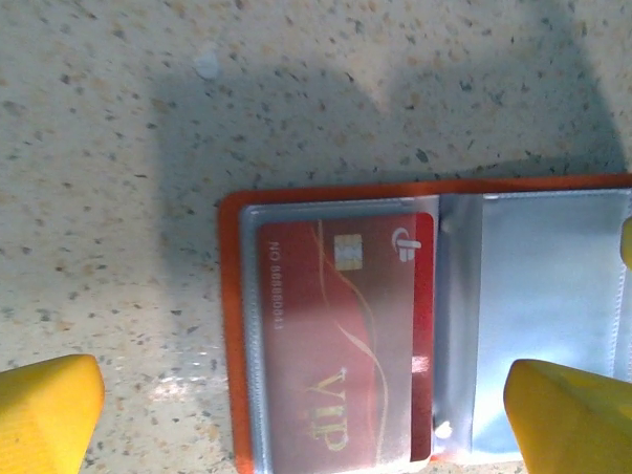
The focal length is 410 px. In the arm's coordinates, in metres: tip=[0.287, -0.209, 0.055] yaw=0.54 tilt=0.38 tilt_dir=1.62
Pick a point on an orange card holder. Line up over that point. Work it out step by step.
Orange card holder: pixel (231, 325)
Where the gripper would land: (283, 328)
Offset right in the picture ≈ -0.015 m
Offset up in the picture ≈ -0.002 m
Picture right, in the arm's axes = (cos(yaw), sin(yaw)) = (cos(0.54), sin(0.54)) = (0.858, 0.514)
Picture up, in the arm's axes = (-sin(yaw), cos(yaw)) = (-0.514, 0.858)
Move = offset right * picture right + offset up * picture up = -0.015 * (0.858, 0.514) + (-0.002) * (-0.514, 0.858) = (-0.012, -0.009) m
Goal = tip + move = (0.287, -0.209) + (-0.012, -0.009) = (0.275, -0.218) m
Distance to move = sqrt((-0.012)^2 + (-0.009)^2) = 0.015 m
Lined up to begin with (within 0.02 m)? 0.015 < 0.02, so yes
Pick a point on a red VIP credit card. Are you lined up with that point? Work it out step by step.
Red VIP credit card: pixel (345, 346)
Where the gripper would land: (283, 328)
Offset right in the picture ≈ 0.020 m
Offset up in the picture ≈ -0.007 m
Picture right, in the arm's axes = (cos(yaw), sin(yaw)) = (cos(0.54), sin(0.54)) = (0.858, 0.514)
Picture up, in the arm's axes = (-sin(yaw), cos(yaw)) = (-0.514, 0.858)
Move = offset right * picture right + offset up * picture up = 0.020 * (0.858, 0.514) + (-0.007) * (-0.514, 0.858) = (0.021, 0.004) m
Goal = tip + move = (0.287, -0.209) + (0.021, 0.004) = (0.308, -0.205) m
Distance to move = sqrt(0.021^2 + 0.004^2) = 0.021 m
Lined up (within 0.02 m)? 0.021 >= 0.02, so no
